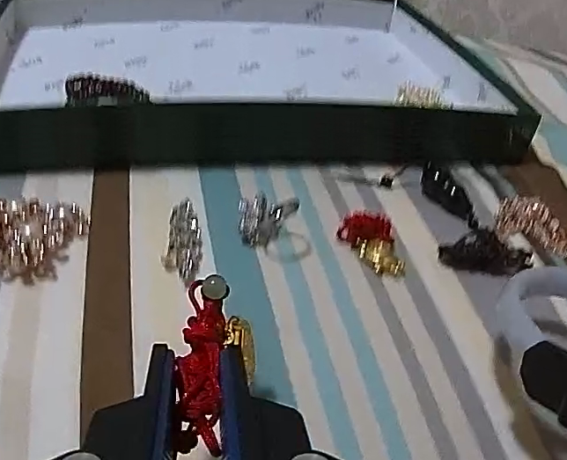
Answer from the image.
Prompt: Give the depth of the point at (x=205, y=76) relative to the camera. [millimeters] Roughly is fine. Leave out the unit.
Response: 335

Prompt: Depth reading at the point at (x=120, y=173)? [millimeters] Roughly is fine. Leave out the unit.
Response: 242

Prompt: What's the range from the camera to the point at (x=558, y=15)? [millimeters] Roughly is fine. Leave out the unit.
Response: 784

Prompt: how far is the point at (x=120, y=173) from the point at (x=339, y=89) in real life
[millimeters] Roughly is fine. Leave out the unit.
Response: 168

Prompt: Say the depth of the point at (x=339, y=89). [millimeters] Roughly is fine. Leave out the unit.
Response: 348

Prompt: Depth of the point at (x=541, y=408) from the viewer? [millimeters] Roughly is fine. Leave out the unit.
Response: 177

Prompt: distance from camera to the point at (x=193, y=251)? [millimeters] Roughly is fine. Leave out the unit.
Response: 210

